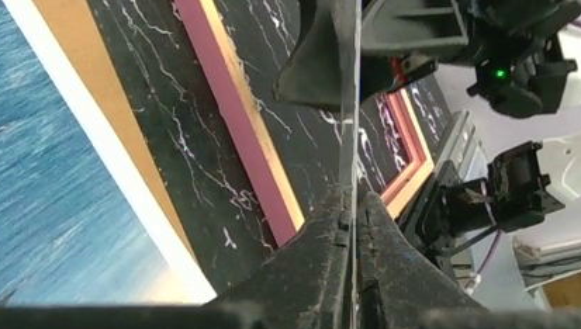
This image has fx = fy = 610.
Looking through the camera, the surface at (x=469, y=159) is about 93.1cm away.
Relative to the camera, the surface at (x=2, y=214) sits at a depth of 28.1cm.
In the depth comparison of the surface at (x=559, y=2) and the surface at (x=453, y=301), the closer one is the surface at (x=453, y=301).
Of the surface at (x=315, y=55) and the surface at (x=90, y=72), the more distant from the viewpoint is the surface at (x=315, y=55).
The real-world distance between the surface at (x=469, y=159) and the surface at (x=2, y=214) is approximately 76.6cm.
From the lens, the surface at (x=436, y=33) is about 37.8cm away.
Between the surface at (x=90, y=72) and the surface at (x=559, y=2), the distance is 31.4cm.
